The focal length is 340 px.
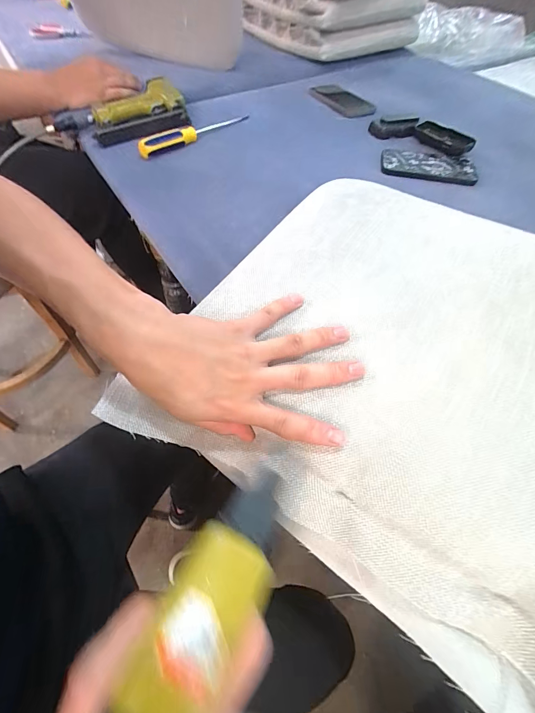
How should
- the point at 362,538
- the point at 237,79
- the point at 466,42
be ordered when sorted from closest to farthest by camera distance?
the point at 362,538 < the point at 237,79 < the point at 466,42

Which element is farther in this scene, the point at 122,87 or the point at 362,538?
the point at 122,87

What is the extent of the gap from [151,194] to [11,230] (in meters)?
0.31

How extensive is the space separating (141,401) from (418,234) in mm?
344

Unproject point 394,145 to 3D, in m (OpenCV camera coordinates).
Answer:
(0.239, -0.396, 0.631)

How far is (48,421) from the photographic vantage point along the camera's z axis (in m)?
1.10

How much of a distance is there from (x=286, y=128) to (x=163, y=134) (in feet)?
0.81

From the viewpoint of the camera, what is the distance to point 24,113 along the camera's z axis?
657 millimetres

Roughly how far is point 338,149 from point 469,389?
536 mm

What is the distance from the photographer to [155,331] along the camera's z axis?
9.52 inches

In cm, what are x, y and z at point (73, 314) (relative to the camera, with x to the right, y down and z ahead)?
(-14.5, -3.1, 25.1)

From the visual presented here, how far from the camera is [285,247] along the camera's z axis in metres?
0.37

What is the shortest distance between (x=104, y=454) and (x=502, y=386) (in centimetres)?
52.2

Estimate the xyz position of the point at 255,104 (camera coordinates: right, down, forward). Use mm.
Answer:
(-28, -561, 749)

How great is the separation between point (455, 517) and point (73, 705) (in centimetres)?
24.6

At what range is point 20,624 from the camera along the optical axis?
34.9cm

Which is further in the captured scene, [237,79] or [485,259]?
[237,79]

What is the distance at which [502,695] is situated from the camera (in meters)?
0.22

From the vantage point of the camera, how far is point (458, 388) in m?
0.28

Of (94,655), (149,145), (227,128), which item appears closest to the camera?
(94,655)

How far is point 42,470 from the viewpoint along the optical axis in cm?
48.1

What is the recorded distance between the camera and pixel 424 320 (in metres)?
0.31
